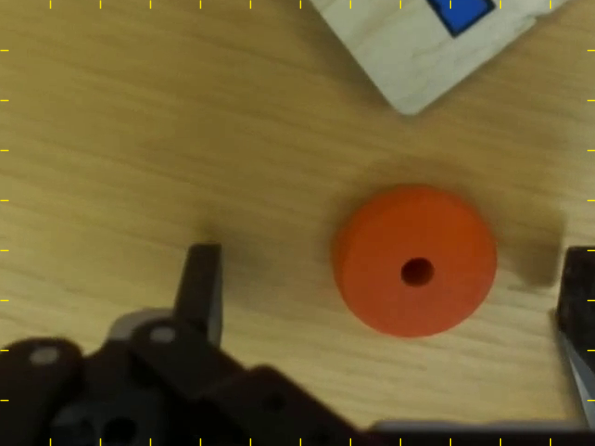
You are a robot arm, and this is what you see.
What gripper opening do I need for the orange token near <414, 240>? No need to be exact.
4 cm
